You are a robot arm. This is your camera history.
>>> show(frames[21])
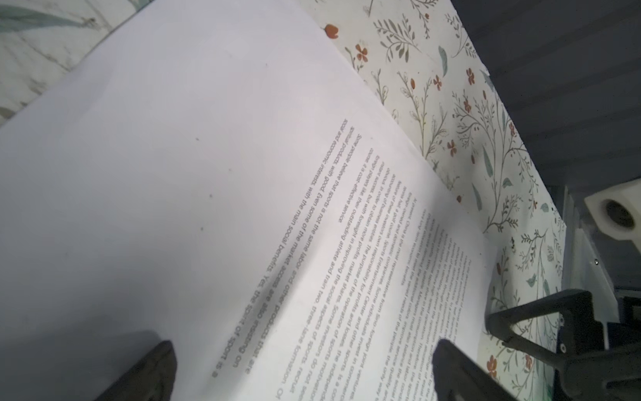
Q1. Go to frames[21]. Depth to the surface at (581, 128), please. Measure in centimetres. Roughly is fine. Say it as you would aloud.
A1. thirty-seven centimetres

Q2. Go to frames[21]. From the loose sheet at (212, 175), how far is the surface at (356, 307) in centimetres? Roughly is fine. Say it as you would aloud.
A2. ten centimetres

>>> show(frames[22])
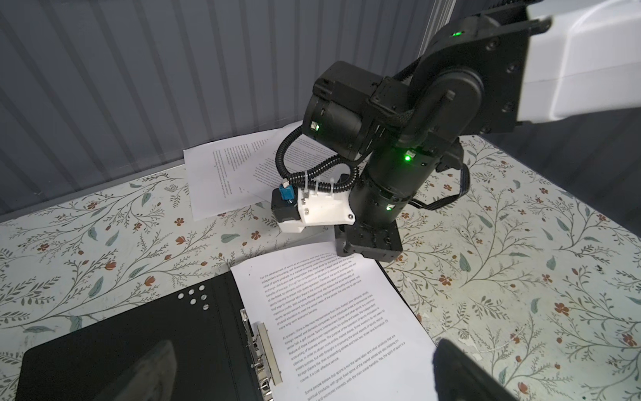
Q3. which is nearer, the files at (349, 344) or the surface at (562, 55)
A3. the surface at (562, 55)

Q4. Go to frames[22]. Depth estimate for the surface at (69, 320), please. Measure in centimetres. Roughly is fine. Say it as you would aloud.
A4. thirty-three centimetres

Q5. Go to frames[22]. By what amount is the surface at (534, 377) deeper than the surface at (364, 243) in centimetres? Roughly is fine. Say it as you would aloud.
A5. six centimetres

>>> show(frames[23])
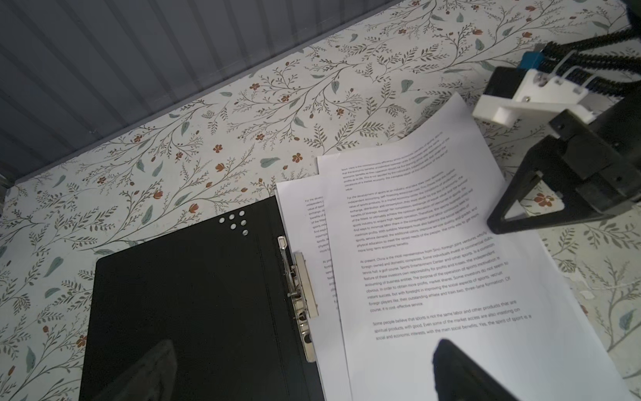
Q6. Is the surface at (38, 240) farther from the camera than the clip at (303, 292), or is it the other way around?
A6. the surface at (38, 240)

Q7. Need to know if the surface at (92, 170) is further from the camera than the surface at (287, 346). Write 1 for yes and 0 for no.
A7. 1

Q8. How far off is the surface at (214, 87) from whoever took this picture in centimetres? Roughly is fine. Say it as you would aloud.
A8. fifty-two centimetres

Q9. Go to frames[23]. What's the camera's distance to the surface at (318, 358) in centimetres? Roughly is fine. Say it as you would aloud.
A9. twenty-seven centimetres

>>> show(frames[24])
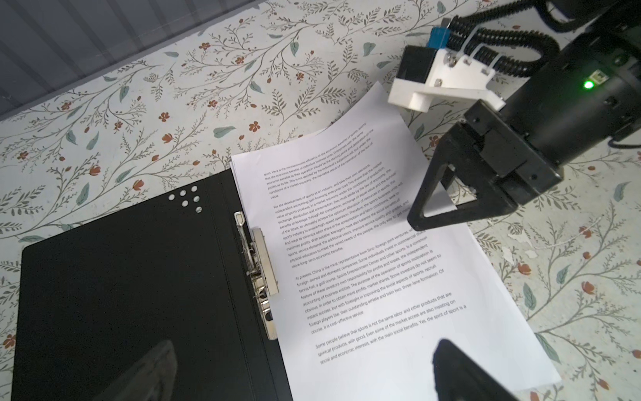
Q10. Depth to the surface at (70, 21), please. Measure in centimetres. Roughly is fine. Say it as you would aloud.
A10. thirty-nine centimetres

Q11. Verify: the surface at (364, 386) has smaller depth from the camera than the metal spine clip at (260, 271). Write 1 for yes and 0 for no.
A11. 1

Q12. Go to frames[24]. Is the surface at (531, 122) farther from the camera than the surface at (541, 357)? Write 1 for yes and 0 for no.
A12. 0

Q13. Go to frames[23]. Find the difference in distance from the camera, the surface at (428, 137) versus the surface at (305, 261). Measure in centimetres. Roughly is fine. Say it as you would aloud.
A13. six centimetres

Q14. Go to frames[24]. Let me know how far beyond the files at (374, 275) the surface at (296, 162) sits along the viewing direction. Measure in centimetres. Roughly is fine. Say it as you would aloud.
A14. six centimetres

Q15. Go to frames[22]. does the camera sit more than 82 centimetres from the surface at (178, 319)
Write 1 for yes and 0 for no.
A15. 0

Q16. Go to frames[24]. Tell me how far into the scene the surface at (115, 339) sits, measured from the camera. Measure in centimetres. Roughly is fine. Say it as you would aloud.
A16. twenty-six centimetres

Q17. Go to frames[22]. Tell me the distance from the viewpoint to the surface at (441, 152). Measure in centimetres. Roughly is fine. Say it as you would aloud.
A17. twenty-three centimetres

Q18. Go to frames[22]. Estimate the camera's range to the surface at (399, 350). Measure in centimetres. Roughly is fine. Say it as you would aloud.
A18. thirty-five centimetres

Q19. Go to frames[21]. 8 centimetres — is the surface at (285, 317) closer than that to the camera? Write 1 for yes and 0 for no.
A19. 0

